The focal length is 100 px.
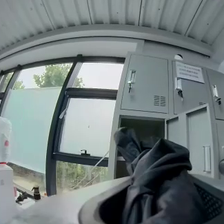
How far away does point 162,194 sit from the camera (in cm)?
6.3

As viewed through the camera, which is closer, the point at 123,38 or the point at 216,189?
the point at 216,189

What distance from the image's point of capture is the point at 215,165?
0.576 ft

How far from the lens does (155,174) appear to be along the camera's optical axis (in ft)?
0.245

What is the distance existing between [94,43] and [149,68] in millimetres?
1255

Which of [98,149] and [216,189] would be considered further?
[98,149]

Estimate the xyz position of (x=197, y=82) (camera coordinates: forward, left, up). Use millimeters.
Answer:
(509, -530, 214)

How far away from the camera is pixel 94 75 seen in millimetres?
1650

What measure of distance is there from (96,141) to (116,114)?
2.620 ft

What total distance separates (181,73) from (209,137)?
497mm

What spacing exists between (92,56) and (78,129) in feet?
3.926

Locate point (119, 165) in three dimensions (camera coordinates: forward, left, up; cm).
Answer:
(51.4, -2.5, -27.3)

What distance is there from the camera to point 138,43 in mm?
1289

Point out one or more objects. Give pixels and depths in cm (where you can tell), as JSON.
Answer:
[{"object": "open locker", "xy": [142, 144]}, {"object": "umbrella", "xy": [162, 206], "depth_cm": 5.3}]

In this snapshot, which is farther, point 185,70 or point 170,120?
point 185,70

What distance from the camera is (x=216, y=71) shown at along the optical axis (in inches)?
20.09

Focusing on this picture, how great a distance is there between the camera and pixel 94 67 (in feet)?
5.647

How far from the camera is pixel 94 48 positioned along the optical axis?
1.582 meters
